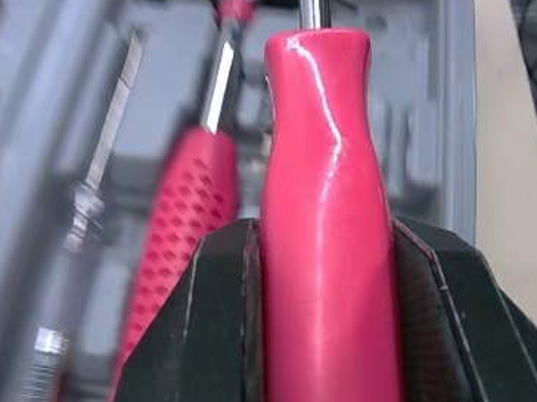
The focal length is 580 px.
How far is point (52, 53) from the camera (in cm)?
16.6
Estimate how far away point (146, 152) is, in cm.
15.5
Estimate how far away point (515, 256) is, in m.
0.176
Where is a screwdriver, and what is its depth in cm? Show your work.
Location: (323, 302)
Edge pixels: (262, 257), (393, 255)
Apparent span = √((393 − 262)² + (257 − 255)²) = 131 px
Real span ≈ 1.9 cm
Distance from the camera = focal length × real span ÷ apparent span = 580 × 1.9 ÷ 131 = 8.4 cm
